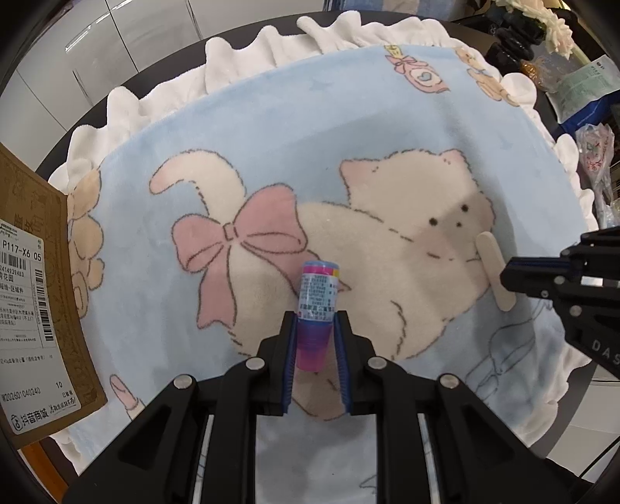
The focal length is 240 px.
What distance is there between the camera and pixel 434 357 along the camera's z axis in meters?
0.131

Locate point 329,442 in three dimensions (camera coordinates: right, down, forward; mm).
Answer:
(8, 116, 115)

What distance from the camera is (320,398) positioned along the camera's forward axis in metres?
0.122

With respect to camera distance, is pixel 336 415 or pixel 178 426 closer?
pixel 178 426

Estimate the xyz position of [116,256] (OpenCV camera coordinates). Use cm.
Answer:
(-14.4, 0.0, 12.7)

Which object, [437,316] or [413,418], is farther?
[437,316]

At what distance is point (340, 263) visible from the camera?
14.0cm

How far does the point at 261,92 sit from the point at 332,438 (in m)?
0.265

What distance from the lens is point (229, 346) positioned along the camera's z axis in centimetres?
12.5

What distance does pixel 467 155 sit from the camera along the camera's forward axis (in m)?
0.169

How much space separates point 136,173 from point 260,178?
107 millimetres

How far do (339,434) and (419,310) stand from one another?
93mm

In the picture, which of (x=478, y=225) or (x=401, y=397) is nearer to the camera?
(x=401, y=397)

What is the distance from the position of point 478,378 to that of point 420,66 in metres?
0.327

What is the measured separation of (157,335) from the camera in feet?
0.394

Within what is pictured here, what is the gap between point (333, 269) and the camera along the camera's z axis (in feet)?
0.401

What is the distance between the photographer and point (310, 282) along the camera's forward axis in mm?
118
